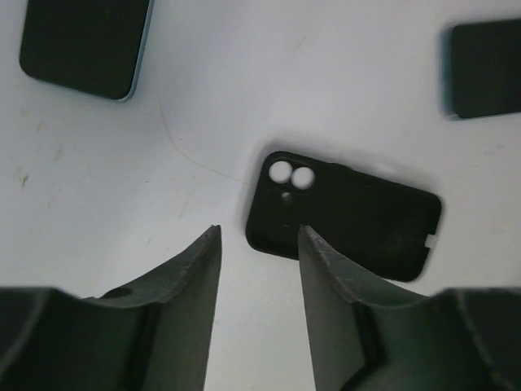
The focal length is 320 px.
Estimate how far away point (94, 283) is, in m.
0.229
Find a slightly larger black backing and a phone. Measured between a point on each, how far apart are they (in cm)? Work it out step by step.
Slightly larger black backing: at (377, 220), depth: about 25.2 cm
Phone: at (482, 50), depth: about 24.1 cm
Gap across the image: about 15.1 cm
Depth gap = 25.2 - 24.1 = 1.1 cm
Straight-line distance = sqrt(gap across the image^2 + depth gap^2) = sqrt(15.1^2 + 1.1^2) = 15.1 cm
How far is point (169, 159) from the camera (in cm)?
22.5
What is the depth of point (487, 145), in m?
0.261
